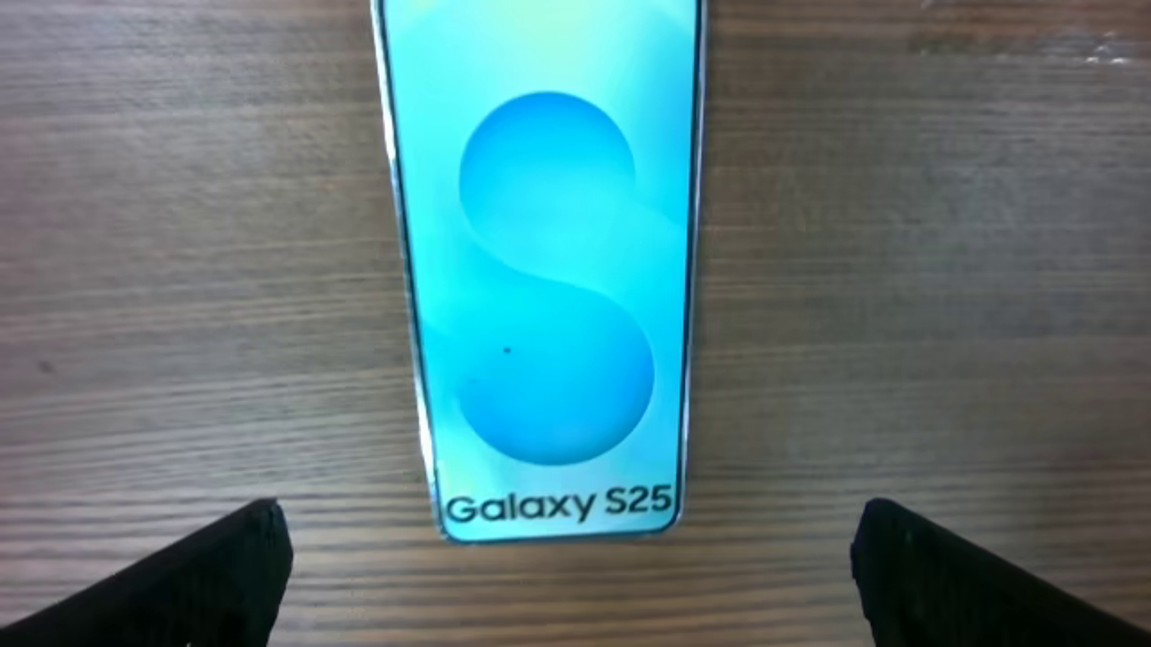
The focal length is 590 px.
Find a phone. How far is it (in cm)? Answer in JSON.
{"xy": [545, 88], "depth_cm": 12.9}
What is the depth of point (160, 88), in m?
0.127
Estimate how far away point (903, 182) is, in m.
0.150
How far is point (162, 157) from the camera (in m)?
0.132
